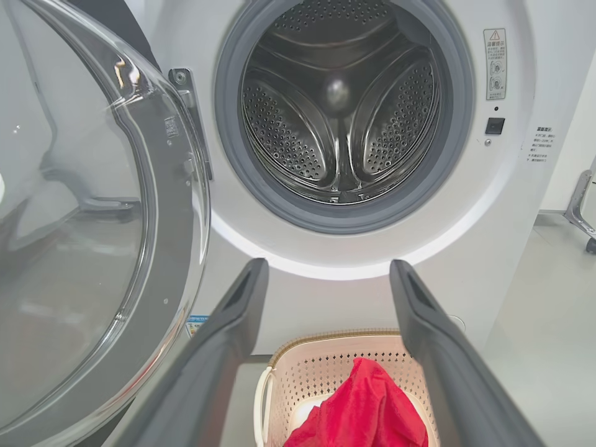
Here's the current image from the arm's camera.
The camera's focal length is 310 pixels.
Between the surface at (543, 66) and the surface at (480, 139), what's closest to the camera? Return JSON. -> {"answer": "surface at (543, 66)"}
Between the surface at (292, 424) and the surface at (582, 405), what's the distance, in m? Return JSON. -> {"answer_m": 0.514}
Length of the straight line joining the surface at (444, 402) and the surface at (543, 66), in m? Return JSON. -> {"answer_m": 0.413}
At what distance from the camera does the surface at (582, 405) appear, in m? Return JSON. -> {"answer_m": 0.474}
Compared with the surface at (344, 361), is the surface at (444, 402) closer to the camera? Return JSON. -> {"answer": true}
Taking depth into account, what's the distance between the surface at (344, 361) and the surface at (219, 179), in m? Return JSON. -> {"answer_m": 0.346}
